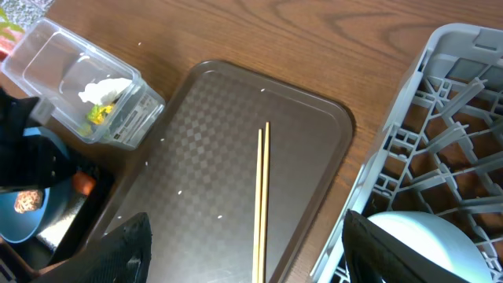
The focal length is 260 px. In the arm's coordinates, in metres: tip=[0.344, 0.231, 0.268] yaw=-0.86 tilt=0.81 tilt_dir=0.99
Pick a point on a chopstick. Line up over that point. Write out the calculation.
Chopstick: at (262, 163)
Where the gripper would land: (306, 232)
Error right in the image ≈ -0.058 m
Error up in the image ≈ 0.099 m
Image right, in the arm's axes = (cos(yaw), sin(yaw)) = (cos(-0.86), sin(-0.86)) = (0.652, -0.758)
Image up, in the arm's axes = (-sin(yaw), cos(yaw)) = (0.758, 0.652)
Move = error right × image right + error up × image up = -0.058 × (0.652, -0.758) + 0.099 × (0.758, 0.652) = (0.037, 0.109) m
New position = tip + move = (0.344, 0.231) + (0.037, 0.109) = (0.381, 0.340) m
Length of the move = √(0.037² + 0.109²) = 0.115 m
Already lined up (within 0.02 m)? 0.115 ≥ 0.02, so no
